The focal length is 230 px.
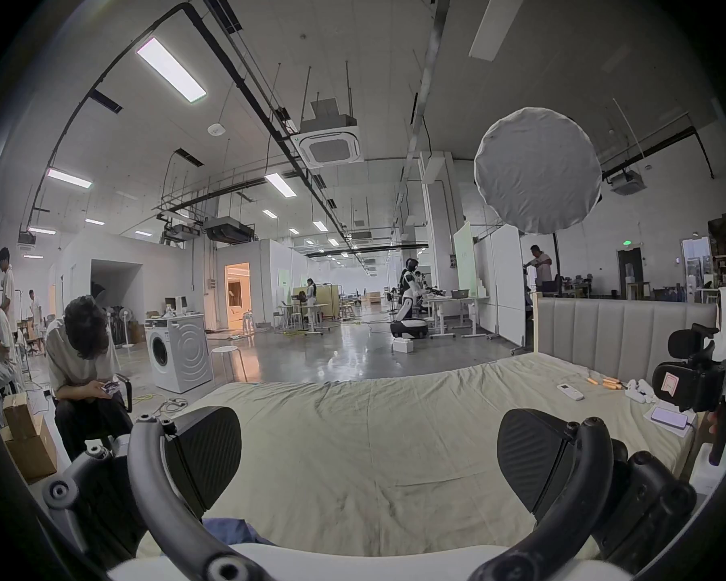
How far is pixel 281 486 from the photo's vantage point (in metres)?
0.417

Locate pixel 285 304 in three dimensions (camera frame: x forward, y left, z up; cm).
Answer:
(701.4, 245.4, -43.8)

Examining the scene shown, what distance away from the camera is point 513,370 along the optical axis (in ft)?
3.278

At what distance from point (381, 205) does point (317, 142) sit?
536.8 centimetres

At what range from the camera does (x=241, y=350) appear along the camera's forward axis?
173.74 inches

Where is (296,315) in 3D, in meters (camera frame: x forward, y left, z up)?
(6.778, 2.039, -0.753)

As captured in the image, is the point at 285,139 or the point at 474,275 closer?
the point at 285,139

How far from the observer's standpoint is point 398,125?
487.5cm

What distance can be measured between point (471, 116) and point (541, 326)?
18.525ft

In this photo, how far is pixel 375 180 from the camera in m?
7.445

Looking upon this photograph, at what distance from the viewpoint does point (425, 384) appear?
1.041 metres

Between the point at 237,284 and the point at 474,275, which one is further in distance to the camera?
the point at 237,284

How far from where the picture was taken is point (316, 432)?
69.0cm

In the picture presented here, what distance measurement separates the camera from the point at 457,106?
153.91 inches

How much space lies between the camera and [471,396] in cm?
83.2

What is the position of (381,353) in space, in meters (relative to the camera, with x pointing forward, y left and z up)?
(3.534, -0.284, -1.002)

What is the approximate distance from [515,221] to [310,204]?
24.121ft

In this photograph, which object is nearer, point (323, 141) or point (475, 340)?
point (323, 141)

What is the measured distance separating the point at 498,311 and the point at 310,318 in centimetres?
476.1

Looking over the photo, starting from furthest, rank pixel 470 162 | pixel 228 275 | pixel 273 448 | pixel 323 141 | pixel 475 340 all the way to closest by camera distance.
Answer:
pixel 228 275
pixel 470 162
pixel 475 340
pixel 323 141
pixel 273 448

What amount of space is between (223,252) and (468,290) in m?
7.737

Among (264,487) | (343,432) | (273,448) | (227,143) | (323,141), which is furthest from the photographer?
(227,143)

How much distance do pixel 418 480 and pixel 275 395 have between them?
0.827 m
